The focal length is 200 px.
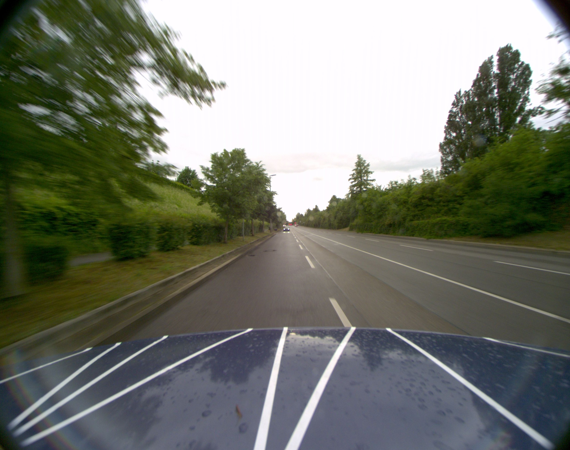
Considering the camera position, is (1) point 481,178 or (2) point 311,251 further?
(1) point 481,178

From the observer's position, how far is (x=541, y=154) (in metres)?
12.8

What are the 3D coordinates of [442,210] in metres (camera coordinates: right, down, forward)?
(12.73, -1.39, 16.34)

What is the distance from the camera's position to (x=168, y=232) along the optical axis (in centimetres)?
776

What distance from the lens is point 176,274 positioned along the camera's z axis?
232 inches

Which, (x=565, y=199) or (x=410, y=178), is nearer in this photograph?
(x=565, y=199)

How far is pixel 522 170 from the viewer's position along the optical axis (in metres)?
12.6

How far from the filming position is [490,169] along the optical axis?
1346 cm

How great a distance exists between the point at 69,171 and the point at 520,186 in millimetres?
17058

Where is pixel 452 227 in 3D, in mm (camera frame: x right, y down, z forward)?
(11872, 31, 14289)

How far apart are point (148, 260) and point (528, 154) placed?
23218mm

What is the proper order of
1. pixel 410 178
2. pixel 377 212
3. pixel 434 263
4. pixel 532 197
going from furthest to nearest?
pixel 377 212 → pixel 410 178 → pixel 532 197 → pixel 434 263

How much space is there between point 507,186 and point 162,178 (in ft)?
53.5

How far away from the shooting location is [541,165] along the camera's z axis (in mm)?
11141

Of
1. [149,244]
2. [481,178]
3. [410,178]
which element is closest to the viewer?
[149,244]

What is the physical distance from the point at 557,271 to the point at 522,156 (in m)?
12.3

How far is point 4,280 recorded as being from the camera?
3.35 meters

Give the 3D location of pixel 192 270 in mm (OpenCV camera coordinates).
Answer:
(-3007, 1387, 6426)

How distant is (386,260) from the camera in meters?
8.95

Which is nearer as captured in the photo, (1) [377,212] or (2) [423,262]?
(2) [423,262]

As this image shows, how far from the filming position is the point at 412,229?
1802 cm

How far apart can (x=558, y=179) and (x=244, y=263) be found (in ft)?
54.0

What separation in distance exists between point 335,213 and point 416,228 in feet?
107
